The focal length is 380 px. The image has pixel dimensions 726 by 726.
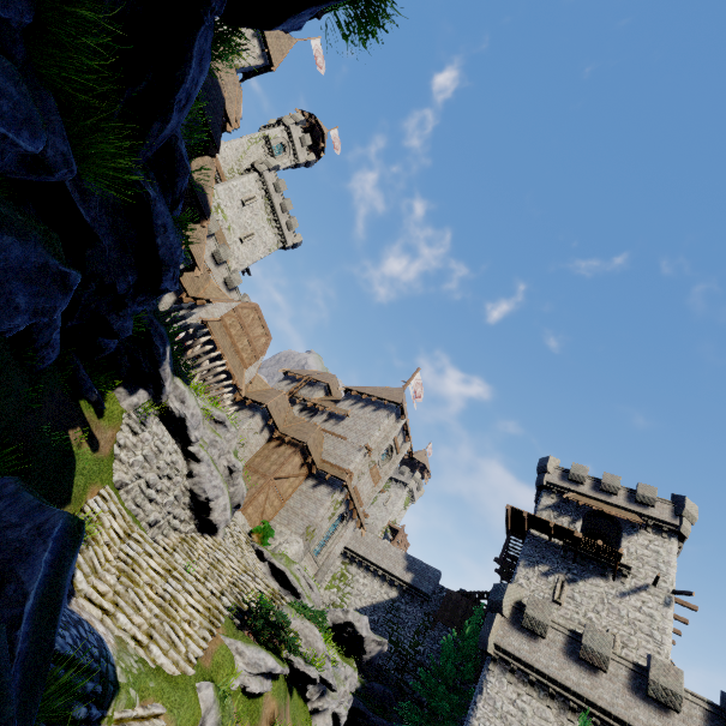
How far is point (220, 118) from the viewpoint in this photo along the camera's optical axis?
17098 mm

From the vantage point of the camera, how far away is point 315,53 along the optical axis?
3651cm

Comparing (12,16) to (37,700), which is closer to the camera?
(12,16)

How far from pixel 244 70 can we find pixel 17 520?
37.2 meters

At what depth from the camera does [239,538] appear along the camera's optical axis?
75.4ft

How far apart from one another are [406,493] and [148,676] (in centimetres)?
6895

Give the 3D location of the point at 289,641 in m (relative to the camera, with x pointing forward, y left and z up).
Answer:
(13.34, 2.52, -9.52)

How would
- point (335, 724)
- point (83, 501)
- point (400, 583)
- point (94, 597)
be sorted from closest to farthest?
point (94, 597) → point (83, 501) → point (335, 724) → point (400, 583)

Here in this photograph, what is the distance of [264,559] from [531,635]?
16.3 metres

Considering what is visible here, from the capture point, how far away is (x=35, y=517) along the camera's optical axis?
18.2 ft

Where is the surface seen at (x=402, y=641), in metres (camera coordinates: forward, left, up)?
(35.25, -3.56, -25.16)

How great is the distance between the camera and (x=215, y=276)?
40471 mm

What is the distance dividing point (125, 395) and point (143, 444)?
1.98 m

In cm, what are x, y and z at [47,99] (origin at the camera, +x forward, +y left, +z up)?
(423, 352, 295)

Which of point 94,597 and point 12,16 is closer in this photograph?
point 12,16

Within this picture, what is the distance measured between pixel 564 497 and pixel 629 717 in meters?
16.0

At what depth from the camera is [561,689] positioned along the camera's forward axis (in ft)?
67.1

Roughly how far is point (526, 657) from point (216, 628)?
18605 mm

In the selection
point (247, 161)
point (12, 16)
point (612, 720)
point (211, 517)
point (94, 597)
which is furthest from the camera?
point (247, 161)

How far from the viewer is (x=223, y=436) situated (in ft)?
58.9

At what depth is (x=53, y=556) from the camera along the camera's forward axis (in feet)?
17.0

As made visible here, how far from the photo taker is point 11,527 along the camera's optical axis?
17.8ft
